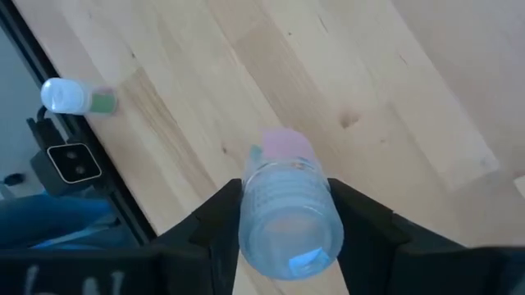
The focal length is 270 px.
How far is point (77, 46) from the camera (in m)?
0.31
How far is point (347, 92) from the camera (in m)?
0.25
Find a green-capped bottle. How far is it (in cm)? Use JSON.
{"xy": [76, 97], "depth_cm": 25.0}
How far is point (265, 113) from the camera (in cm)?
26.7
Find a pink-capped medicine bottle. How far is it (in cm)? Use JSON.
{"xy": [289, 217], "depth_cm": 7.7}
